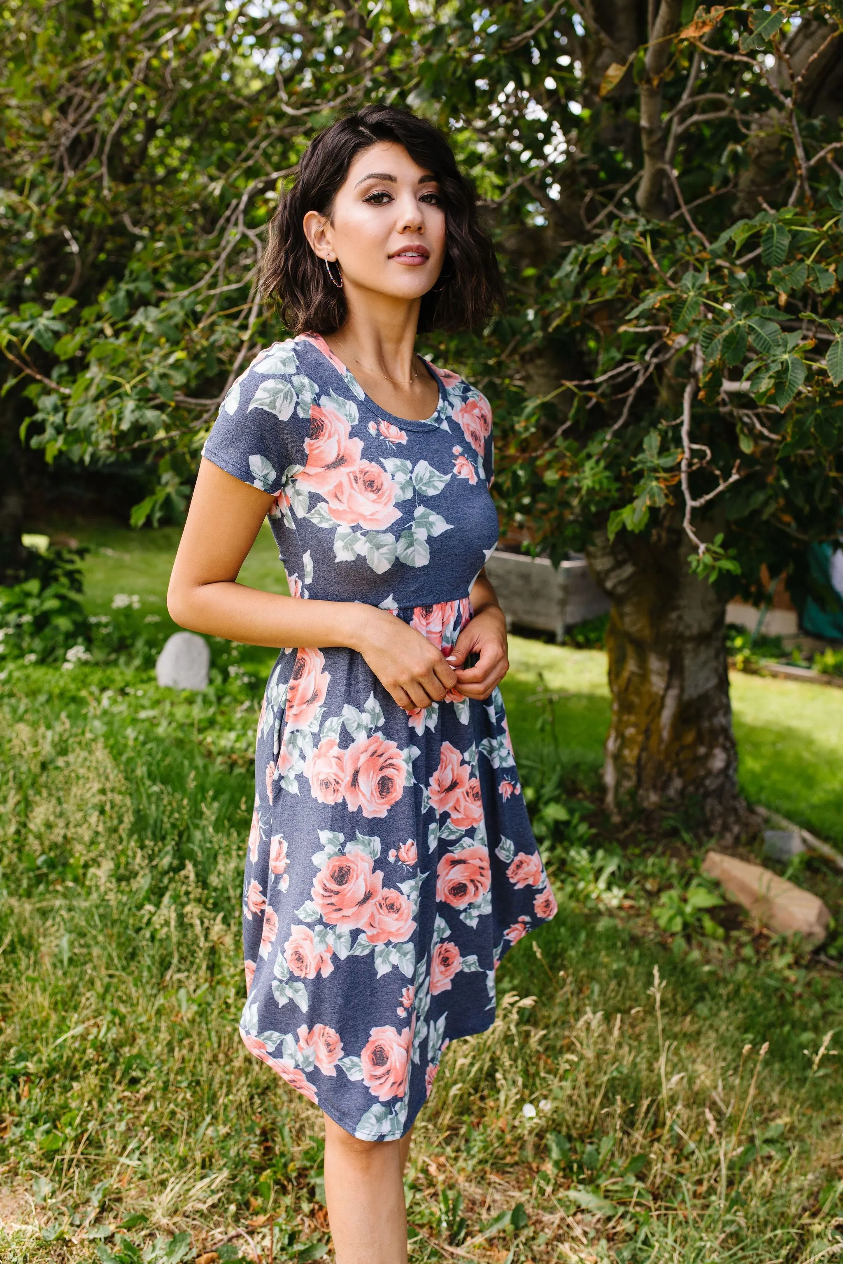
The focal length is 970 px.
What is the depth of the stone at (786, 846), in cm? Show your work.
Edge pixels: (763, 845), (805, 845)
Actual size: about 19.0 cm
Apparent size = 805 - 763 = 42 px
Distance = focal length * actual size / apparent size = 970 * 19.0 / 42 = 438.8 cm
